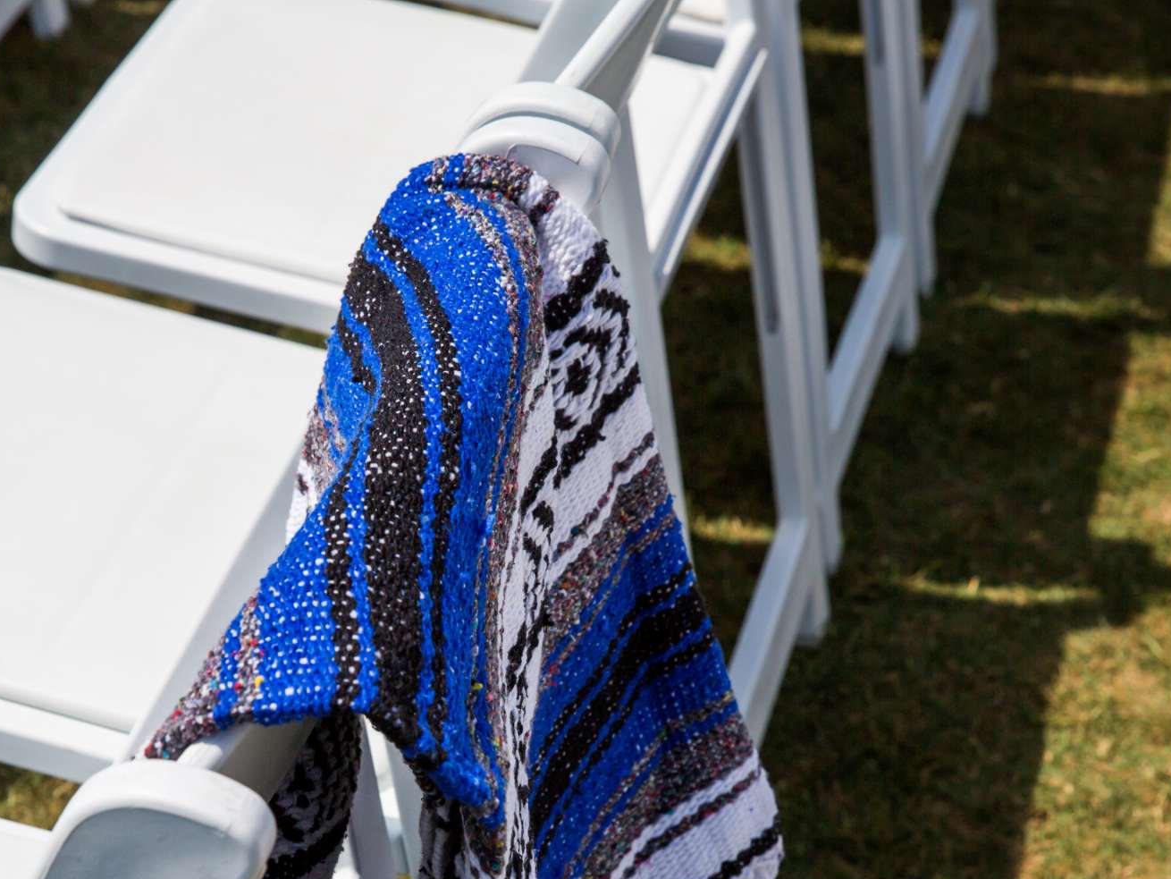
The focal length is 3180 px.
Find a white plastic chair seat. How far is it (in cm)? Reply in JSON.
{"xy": [12, 521], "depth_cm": 162.4}
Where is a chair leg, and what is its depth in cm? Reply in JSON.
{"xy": [784, 428], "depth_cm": 208.2}
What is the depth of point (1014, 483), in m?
2.334
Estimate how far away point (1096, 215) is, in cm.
262.3
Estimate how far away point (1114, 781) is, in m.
2.090
